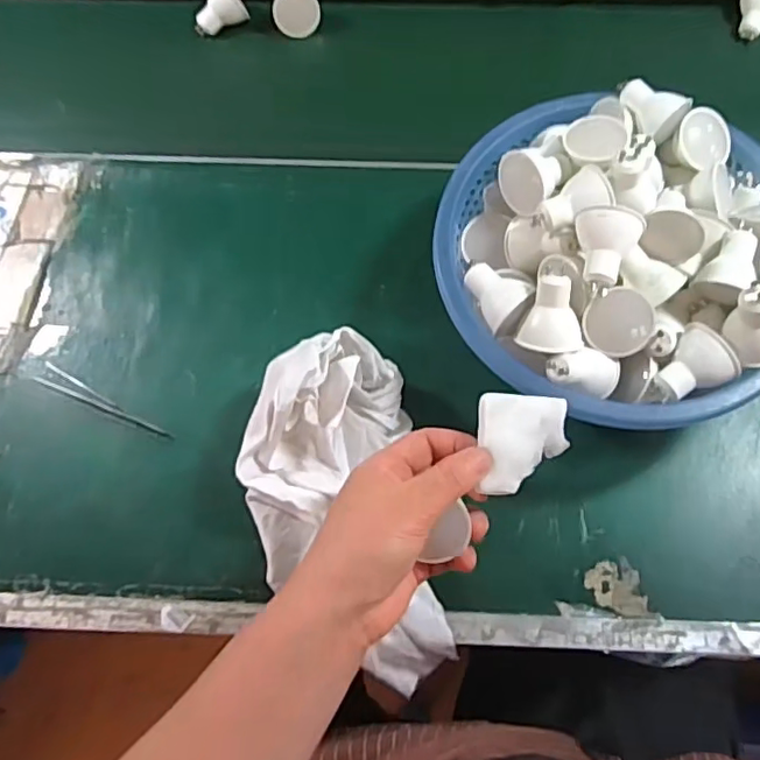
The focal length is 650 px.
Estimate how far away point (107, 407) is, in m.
0.527
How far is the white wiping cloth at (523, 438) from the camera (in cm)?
38.0
